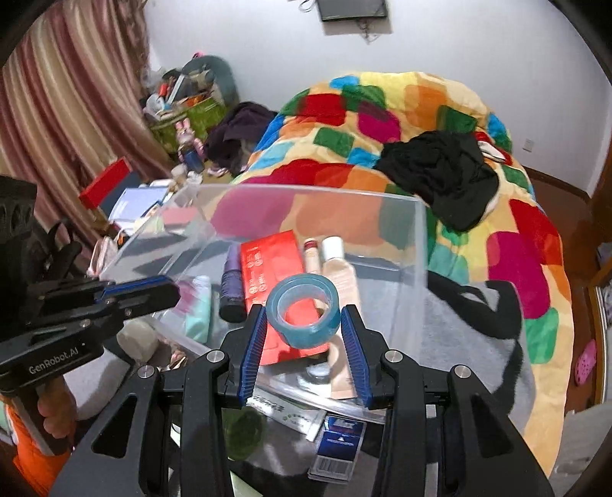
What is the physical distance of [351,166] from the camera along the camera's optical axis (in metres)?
0.44

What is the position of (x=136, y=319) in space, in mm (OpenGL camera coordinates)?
(-151, -61, -172)

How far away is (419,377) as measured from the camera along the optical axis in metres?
0.06

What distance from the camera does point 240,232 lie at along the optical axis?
28.0 centimetres

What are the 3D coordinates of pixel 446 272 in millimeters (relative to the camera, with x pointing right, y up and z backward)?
(257, -32, -359)

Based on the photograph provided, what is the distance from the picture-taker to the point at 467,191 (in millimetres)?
425

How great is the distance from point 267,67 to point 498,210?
1660 millimetres

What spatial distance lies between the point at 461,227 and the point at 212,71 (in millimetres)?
1840

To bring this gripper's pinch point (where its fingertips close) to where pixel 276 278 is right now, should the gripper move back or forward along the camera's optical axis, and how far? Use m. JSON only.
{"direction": "forward", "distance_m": 0.069}

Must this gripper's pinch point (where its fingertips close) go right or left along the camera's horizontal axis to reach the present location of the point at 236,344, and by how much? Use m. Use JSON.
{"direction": "left", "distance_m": 0.027}

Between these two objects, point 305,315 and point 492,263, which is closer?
point 305,315

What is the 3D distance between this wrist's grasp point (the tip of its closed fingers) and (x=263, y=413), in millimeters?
81

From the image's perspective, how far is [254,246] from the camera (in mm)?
226

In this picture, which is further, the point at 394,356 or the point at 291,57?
the point at 291,57

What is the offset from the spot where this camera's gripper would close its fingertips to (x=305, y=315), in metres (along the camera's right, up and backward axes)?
(0.002, -0.011, -0.047)

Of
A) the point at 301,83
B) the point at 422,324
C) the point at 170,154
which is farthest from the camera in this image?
the point at 170,154

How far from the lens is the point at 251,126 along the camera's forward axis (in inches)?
31.70

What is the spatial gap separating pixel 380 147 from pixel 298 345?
0.63 meters

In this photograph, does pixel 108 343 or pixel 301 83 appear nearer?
pixel 108 343

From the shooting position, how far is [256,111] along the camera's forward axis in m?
0.87

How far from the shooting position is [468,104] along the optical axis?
48.6cm

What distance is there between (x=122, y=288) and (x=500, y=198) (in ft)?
2.06

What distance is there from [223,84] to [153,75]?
0.71 m

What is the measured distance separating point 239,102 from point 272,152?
138.7 centimetres

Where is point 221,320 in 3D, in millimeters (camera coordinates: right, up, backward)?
(-74, -62, -205)

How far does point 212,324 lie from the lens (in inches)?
8.03

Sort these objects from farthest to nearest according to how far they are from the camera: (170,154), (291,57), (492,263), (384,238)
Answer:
1. (170,154)
2. (291,57)
3. (492,263)
4. (384,238)
